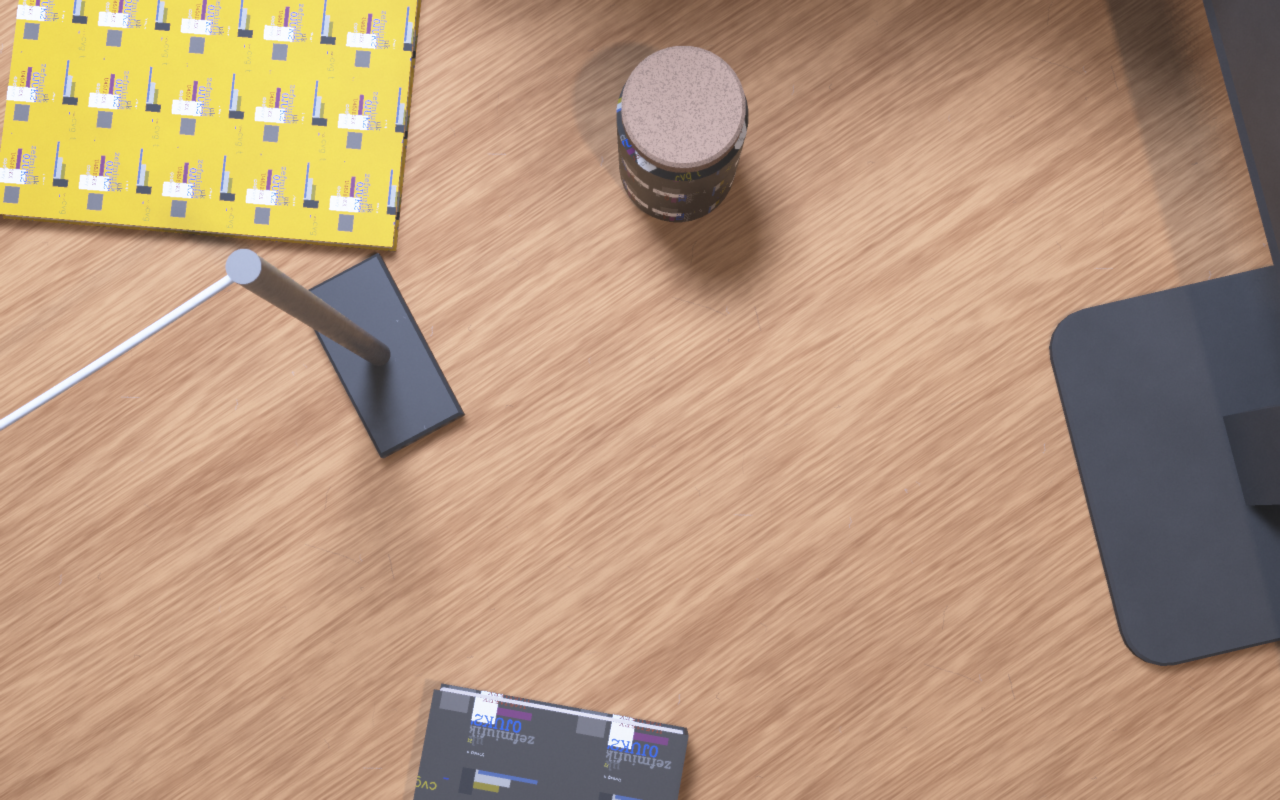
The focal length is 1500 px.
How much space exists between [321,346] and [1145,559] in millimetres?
514

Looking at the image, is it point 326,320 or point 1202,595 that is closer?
point 326,320

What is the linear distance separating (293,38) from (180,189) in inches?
4.54

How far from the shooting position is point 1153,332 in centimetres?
90.8

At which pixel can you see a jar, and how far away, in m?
(680, 132), 0.789 m

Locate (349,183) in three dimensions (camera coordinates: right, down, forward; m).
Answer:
(-0.176, -0.131, 0.910)

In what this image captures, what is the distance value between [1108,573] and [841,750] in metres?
0.192

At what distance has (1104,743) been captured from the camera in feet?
2.945

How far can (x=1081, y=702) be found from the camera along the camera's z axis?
90.0 cm

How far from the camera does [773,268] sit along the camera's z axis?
0.921 metres

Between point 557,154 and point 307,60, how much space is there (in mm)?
163

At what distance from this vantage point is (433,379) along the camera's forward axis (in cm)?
90.1

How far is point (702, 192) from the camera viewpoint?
845 millimetres

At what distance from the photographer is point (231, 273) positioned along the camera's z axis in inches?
23.37

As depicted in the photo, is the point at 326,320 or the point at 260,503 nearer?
the point at 326,320

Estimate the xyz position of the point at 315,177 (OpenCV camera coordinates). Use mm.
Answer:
(-197, -135, 910)

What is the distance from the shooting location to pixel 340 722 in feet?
2.949

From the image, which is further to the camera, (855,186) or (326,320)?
(855,186)
